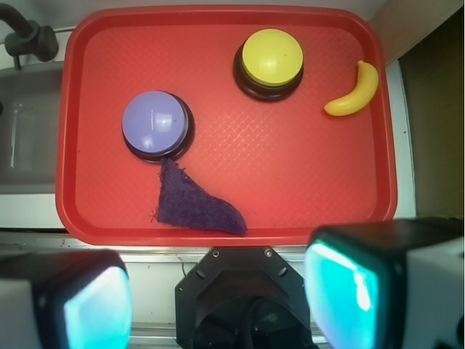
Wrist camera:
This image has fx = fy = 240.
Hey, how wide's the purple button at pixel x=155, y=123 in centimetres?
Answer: A gripper closing on the purple button at pixel x=155, y=123 needs an opening of about 7.3 cm.
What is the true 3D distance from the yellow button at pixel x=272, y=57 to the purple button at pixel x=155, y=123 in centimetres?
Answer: Between the yellow button at pixel x=272, y=57 and the purple button at pixel x=155, y=123, the distance is 14.8 cm.
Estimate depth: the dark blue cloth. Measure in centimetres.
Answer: The estimated depth of the dark blue cloth from the camera is 26.8 cm.
